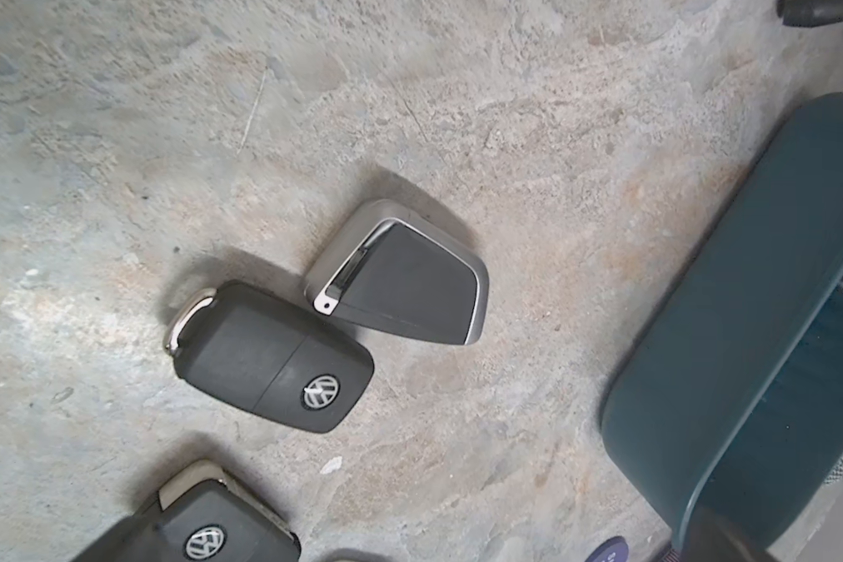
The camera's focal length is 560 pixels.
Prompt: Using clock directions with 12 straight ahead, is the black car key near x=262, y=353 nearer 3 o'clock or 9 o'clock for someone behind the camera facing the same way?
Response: 9 o'clock

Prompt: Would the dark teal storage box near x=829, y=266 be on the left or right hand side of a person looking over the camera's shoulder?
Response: Right

